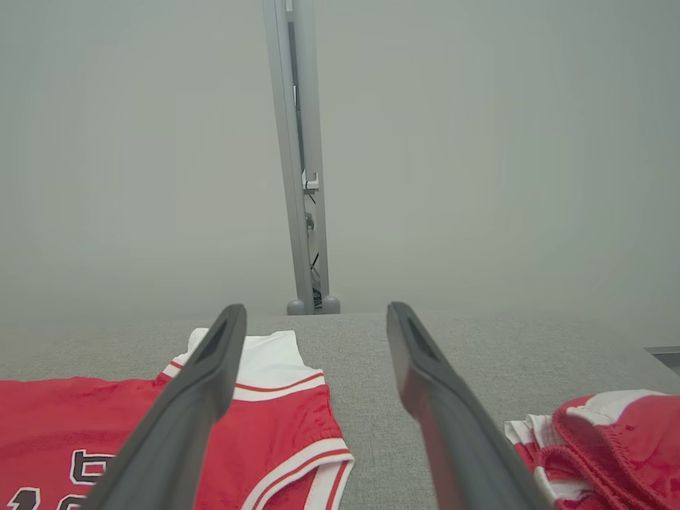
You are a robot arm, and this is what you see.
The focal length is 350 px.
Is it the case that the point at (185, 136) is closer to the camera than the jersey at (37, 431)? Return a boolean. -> false
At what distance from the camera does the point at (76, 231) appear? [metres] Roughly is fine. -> 0.68 m
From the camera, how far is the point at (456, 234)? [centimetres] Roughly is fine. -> 72 cm
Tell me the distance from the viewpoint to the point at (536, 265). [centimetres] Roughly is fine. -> 75 cm
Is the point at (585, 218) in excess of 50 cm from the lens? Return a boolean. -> true
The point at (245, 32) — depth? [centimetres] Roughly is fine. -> 59 cm
